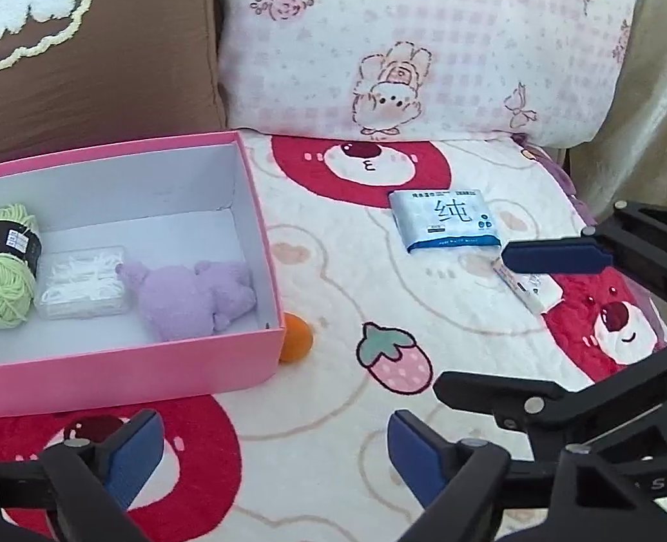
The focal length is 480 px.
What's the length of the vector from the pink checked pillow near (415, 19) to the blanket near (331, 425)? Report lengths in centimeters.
44.6
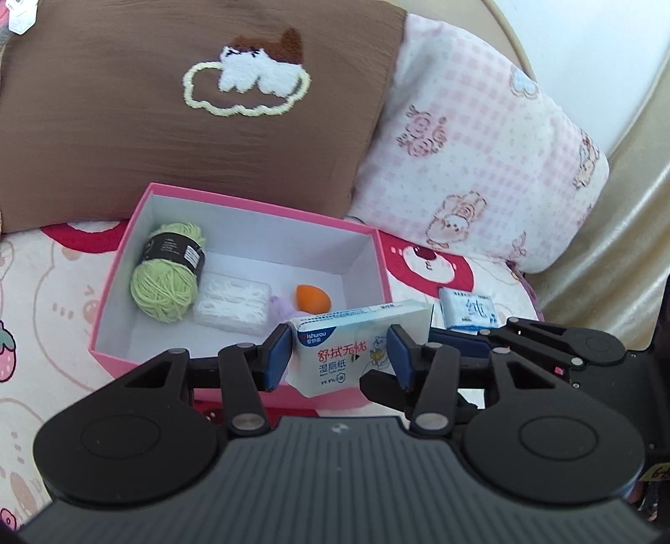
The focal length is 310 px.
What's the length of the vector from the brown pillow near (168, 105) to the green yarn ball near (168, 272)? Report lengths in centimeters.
19.8
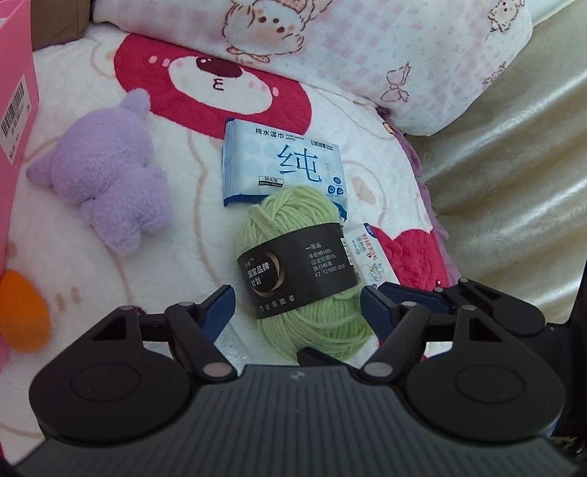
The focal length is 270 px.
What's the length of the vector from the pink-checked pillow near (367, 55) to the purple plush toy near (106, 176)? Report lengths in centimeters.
32.0
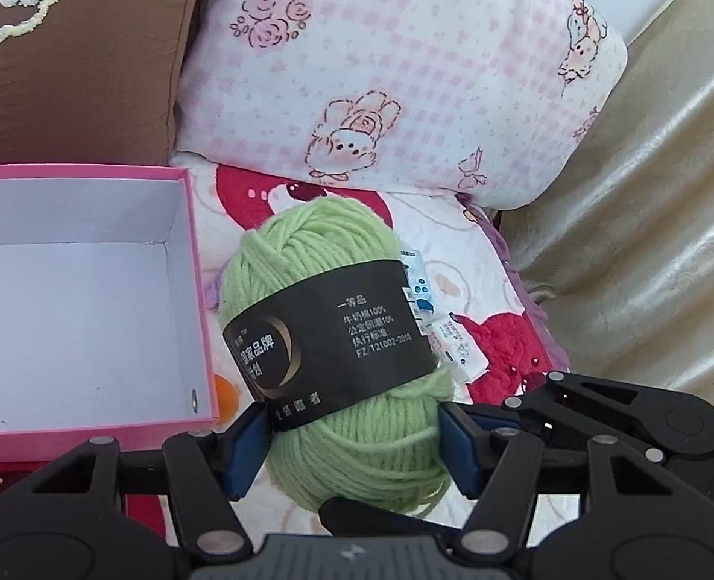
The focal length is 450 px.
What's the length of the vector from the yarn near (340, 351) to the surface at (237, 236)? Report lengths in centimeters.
35.6
